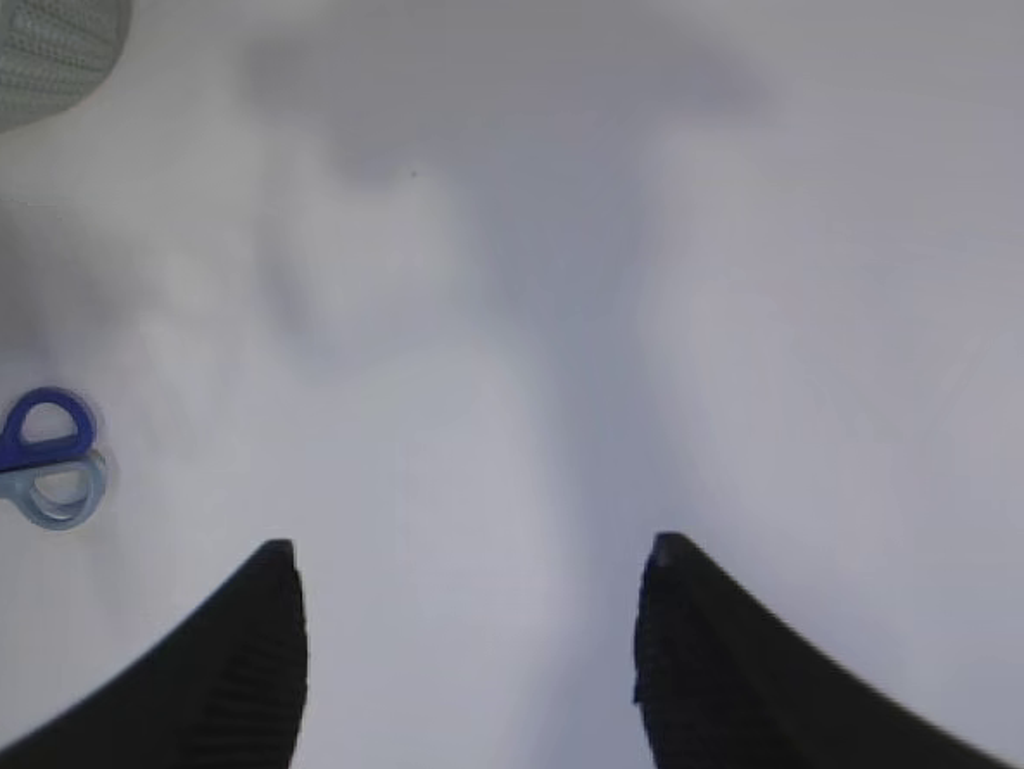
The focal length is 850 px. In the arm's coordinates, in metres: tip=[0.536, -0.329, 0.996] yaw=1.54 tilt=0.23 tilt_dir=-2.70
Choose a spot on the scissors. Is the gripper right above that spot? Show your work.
Scissors: at (6, 465)
Where the gripper would land: (512, 334)
Offset right in the picture ~ -0.191 m
Offset up in the picture ~ -0.051 m
Picture right, in the arm's axes = (cos(yaw), sin(yaw)) = (cos(1.54), sin(1.54)) = (0.031, 1.000)
Picture up, in the arm's axes = (-sin(yaw), cos(yaw)) = (-1.000, 0.031)
Move = offset right * picture right + offset up * picture up = -0.191 * (0.031, 1.000) + (-0.051) * (-1.000, 0.031) = (0.045, -0.193) m
New position = tip + move = (0.536, -0.329) + (0.045, -0.193) = (0.581, -0.522) m
Length of the move = sqrt(0.045**2 + (-0.193)**2) = 0.198 m
Lined up (within 0.02 m)? 0.198 >= 0.02, so no
